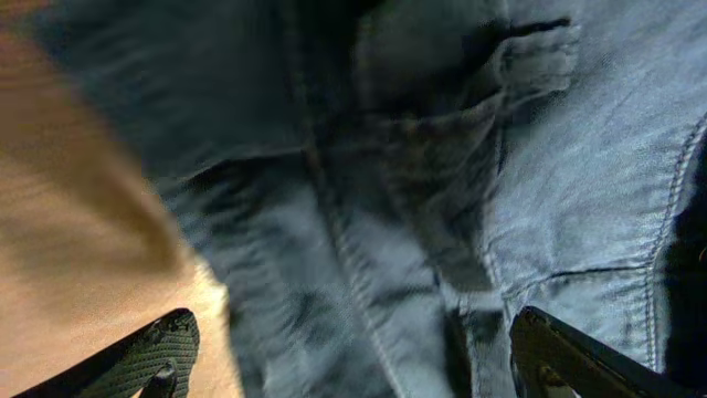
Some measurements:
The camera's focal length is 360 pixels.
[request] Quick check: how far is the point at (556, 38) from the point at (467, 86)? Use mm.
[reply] ~26 mm.
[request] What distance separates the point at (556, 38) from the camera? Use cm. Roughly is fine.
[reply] ~10 cm.
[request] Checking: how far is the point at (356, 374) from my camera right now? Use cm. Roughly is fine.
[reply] ~13 cm.
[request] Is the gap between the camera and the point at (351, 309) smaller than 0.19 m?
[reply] Yes.
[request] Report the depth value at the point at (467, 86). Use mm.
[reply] ~101 mm.
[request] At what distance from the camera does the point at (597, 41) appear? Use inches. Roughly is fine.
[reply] ~4 in.
